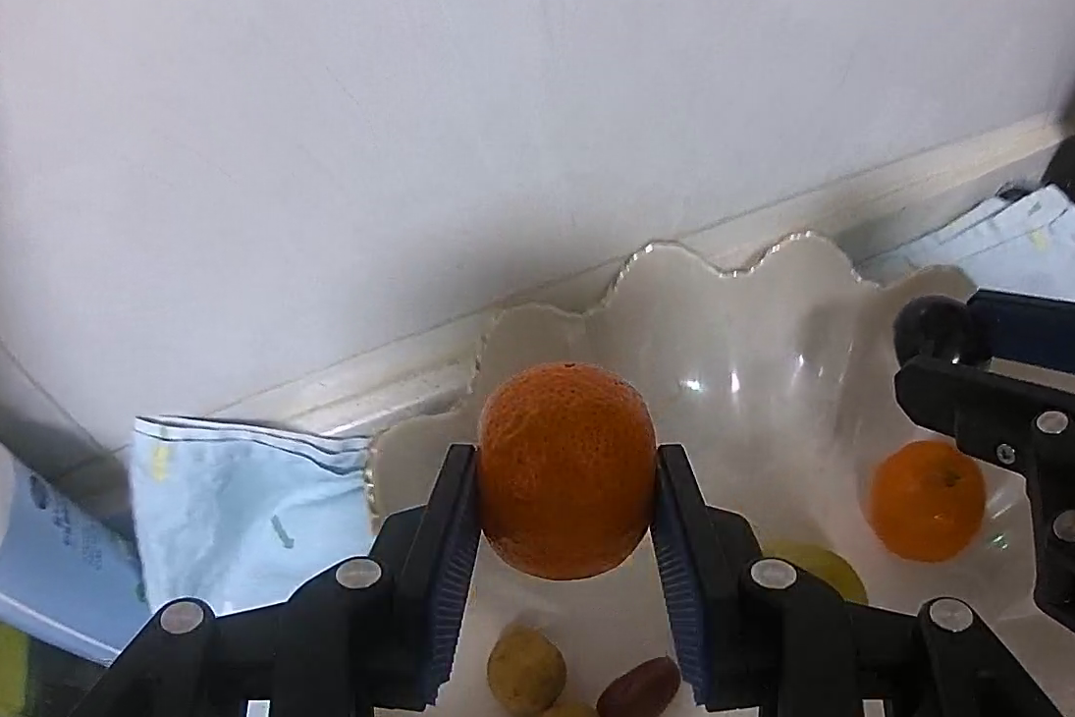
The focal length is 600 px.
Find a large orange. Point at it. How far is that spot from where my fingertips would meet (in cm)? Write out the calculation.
Where the fingertips would meet: at (563, 464), depth: about 13.1 cm
Large orange: at (566, 470), depth: about 10.2 cm
Forward = object depth - fingertip depth = 10.2 - 13.1 = -2.9 cm
Right of the fingertips: about 0.1 cm
Down from the fingertips: about -0.6 cm
Straight-line distance = sqrt(forward^2 + right^2 + down^2) = sqrt((-2.9)^2 + 0.1^2 + (-0.6)^2) = 3.0 cm
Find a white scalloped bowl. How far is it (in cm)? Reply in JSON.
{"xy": [728, 318], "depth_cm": 23.1}
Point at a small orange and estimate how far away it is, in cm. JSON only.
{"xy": [927, 500], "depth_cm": 17.7}
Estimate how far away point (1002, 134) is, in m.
0.305
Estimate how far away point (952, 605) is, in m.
0.064
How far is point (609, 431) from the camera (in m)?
0.107
